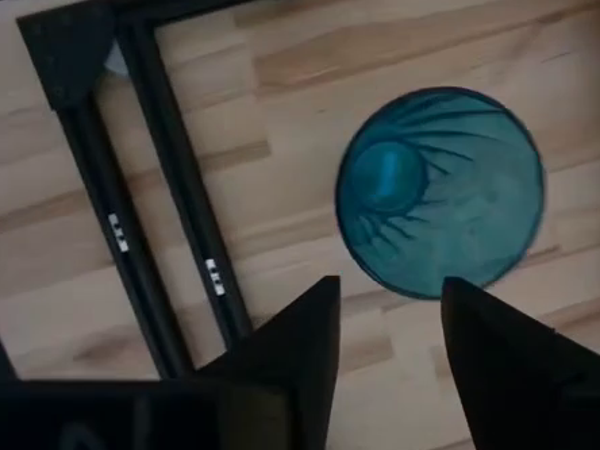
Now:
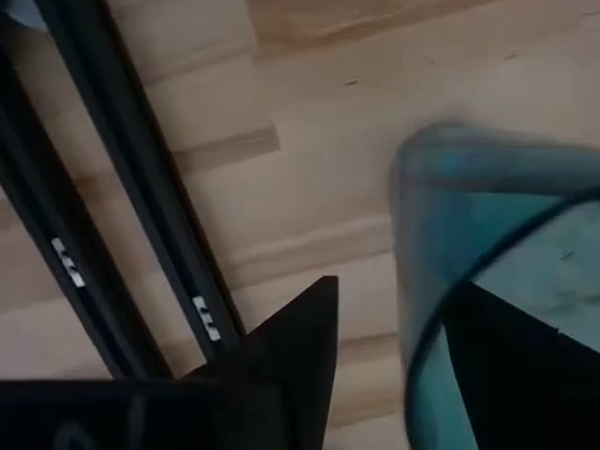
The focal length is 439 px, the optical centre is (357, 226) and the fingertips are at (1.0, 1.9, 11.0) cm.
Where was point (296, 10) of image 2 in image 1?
[285, 66]
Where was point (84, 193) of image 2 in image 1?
[134, 186]
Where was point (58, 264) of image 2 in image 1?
[112, 236]
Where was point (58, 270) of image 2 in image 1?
[113, 239]
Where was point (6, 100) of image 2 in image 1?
[93, 119]
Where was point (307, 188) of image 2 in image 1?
[290, 182]
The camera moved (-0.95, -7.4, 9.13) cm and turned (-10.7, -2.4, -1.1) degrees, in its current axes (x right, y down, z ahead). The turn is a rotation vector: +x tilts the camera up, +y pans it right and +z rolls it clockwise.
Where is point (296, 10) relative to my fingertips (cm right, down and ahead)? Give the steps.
In image 1: (285, 66)
Lens distortion: small
With the camera's turn undone = (285, 66) rotated by (10.7, 2.4, 1.1) degrees = (302, -35)
Shift in y = -35 - 10 = -45 px
Pixels from centre = -35 - 226 = -261 px
Depth = (focal length * move down - pixels from centre * move ahead) / shift = (439 * (-7.4) - (-261) * 9.13) / (-45) = (-3248.6 - (-2382.93)) / (-45) = -865.67 / (-45) = 19.2 cm
Right of the camera = (x - centre x) * depth / focal length = (296 - 357) * 19.2 / 439 = -2.7 cm
Down from the camera = (y - centre y) * depth / focal length = (10 - 226) * 19.2 / 439 = -9.4 cm
From the fingertips = (right, down, depth) - fingertips = (-2.7, -9.4, 19.2) - (1.0, 1.9, 11.0) = (-3.7, -11.3, 8.2) cm
Between the fingers? no
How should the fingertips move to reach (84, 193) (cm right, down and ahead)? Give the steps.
In image 1: (134, 186)
Lens distortion: small
With the camera's turn undone = (134, 186) rotated by (10.7, 2.4, 1.1) degrees = (151, 98)
Shift in y = 98 - 193 = -95 px
Pixels from centre = 98 - 226 = -128 px
Depth = (focal length * move down - pixels from centre * move ahead) / shift = (439 * (-7.4) - (-128) * 9.13) / (-95) = (-3248.6 - (-1168.64)) / (-95) = -2079.96 / (-95) = 21.9 cm
Right of the camera ≈ -13.8 cm
Down from the camera ≈ -1.6 cm
From the fingertips = (right, down, depth) - fingertips = (-13.8, -1.6, 21.9) - (1.0, 1.9, 11.0) = (-14.8, -3.5, 10.9) cm
Between the fingers? no
